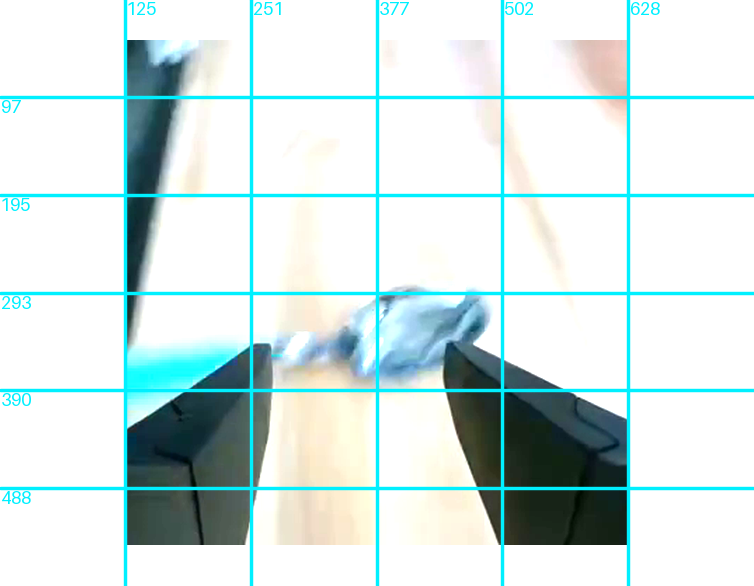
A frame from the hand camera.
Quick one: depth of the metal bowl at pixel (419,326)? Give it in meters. 0.180m.
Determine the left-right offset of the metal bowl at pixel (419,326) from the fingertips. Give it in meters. Right: 0.025m.
